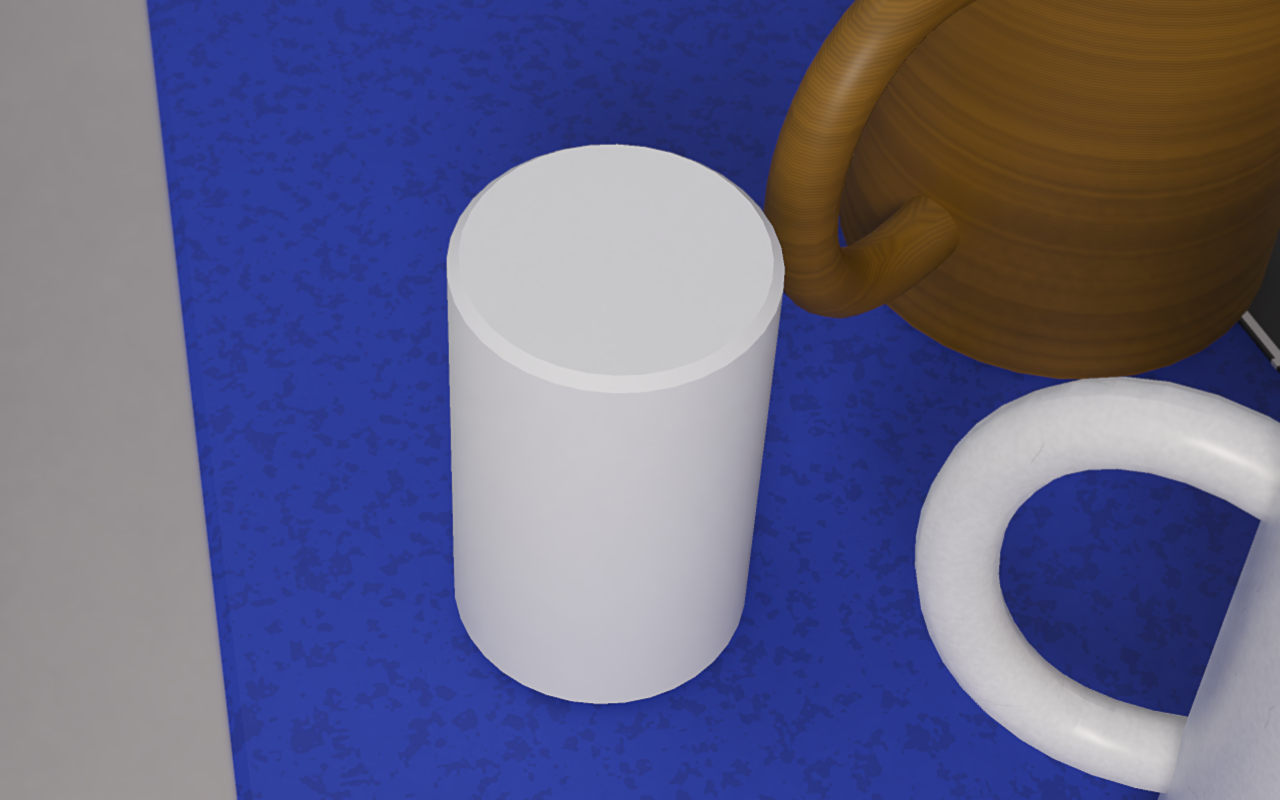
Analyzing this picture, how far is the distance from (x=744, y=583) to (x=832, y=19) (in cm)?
12.7

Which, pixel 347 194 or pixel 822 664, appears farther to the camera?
pixel 347 194

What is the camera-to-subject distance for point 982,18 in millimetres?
347

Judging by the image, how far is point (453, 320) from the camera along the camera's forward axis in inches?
12.28

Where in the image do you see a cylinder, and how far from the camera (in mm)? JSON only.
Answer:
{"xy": [608, 416], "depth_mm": 304}

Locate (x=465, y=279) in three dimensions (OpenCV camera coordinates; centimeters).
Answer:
(-2.1, -1.4, 30.9)

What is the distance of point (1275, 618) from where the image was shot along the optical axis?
10.70 inches

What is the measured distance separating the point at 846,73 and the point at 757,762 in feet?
0.302

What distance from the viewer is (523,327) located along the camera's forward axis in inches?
11.98

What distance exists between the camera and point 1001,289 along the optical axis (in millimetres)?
380

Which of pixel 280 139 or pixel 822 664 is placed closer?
pixel 822 664

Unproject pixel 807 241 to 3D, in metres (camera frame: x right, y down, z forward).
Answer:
(0.022, -0.021, 0.343)

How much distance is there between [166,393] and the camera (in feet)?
4.022

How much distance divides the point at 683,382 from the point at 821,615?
0.236 ft

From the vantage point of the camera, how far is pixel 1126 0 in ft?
1.098

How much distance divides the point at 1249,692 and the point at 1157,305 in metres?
0.110

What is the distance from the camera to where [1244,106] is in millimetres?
352

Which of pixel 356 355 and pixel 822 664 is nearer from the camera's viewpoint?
pixel 822 664
